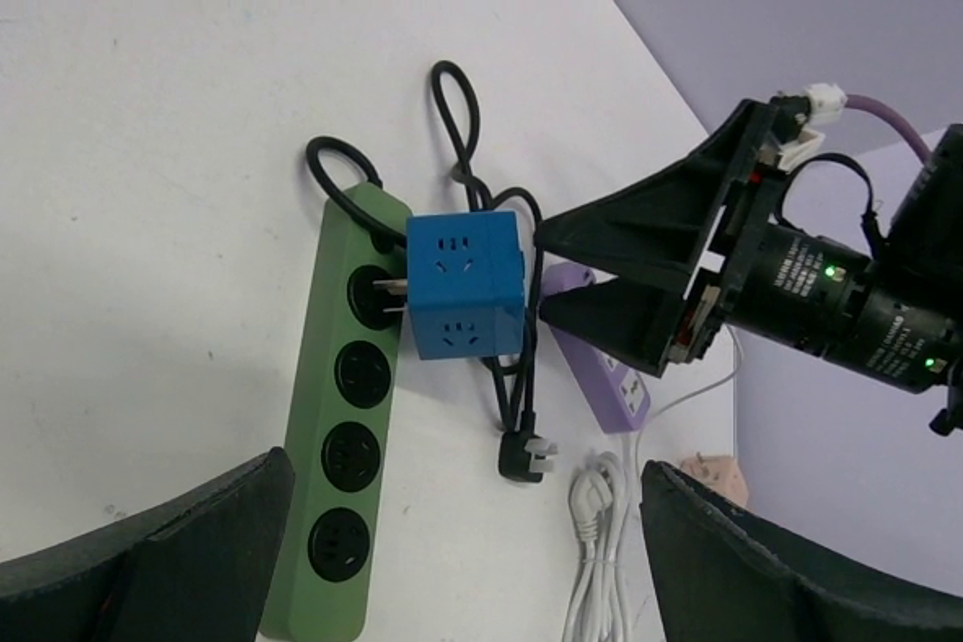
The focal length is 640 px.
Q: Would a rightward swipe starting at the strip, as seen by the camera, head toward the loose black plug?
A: Yes.
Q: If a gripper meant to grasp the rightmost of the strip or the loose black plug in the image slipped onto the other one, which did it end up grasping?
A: The strip.
